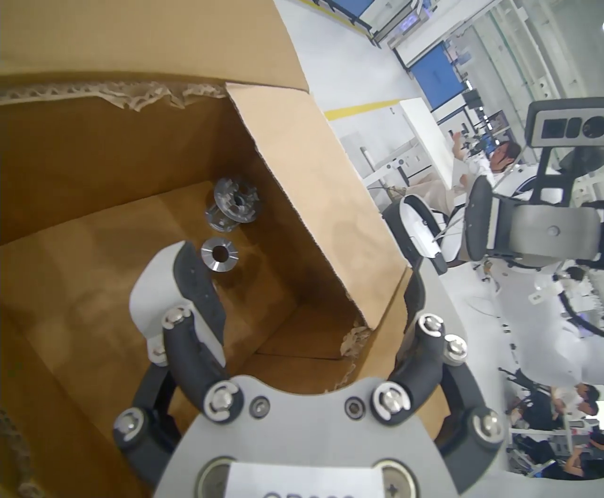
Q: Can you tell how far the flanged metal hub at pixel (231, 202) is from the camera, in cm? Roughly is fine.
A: 25cm
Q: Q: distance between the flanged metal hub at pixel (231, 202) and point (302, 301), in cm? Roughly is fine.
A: 18cm
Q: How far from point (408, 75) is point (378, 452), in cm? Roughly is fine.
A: 654cm
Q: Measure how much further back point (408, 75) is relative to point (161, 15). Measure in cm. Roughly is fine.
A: 467cm
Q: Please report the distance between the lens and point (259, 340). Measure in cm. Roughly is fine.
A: 28cm
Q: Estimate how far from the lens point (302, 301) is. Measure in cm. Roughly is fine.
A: 34cm
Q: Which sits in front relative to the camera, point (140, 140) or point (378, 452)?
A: point (378, 452)
